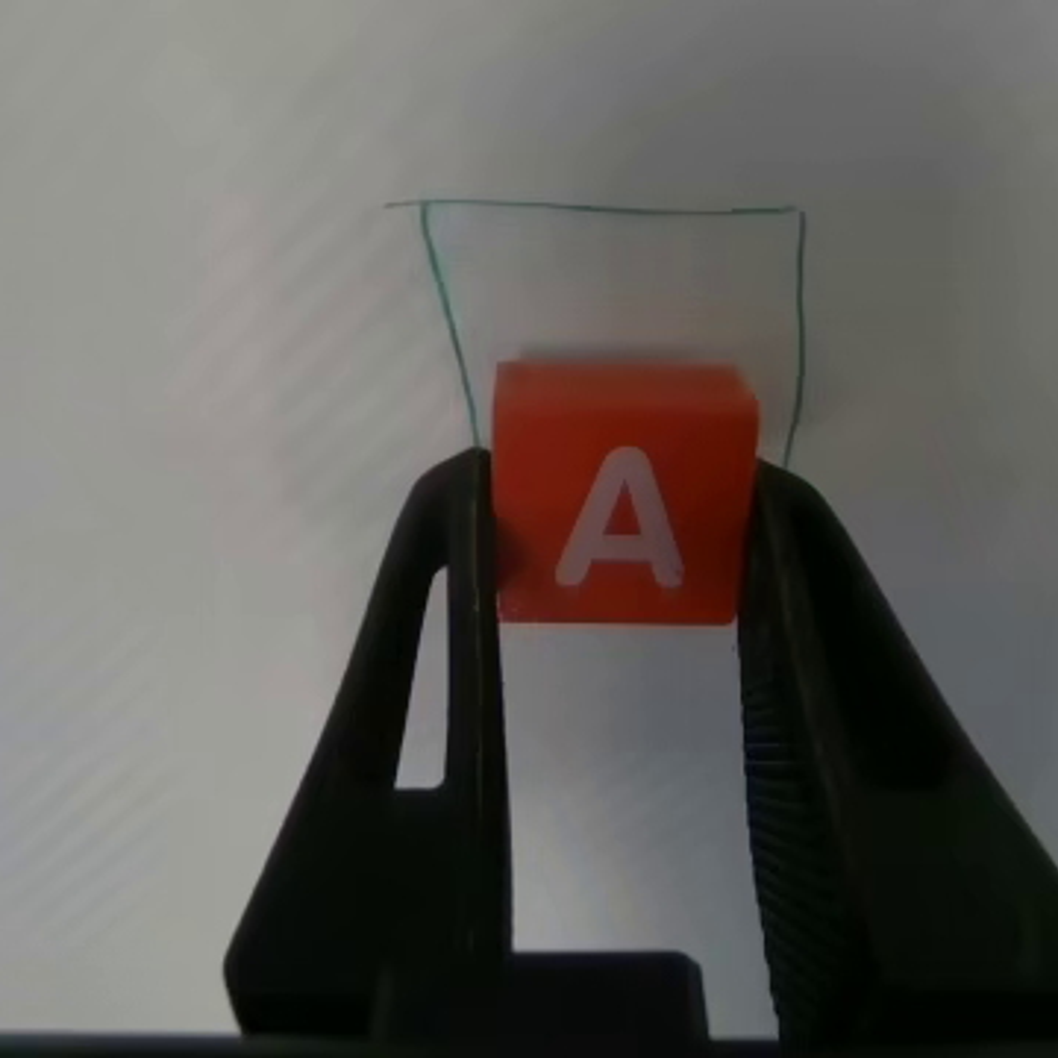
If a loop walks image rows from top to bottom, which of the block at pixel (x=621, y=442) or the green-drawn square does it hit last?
The block

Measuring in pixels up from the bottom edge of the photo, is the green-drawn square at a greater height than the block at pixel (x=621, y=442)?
Yes

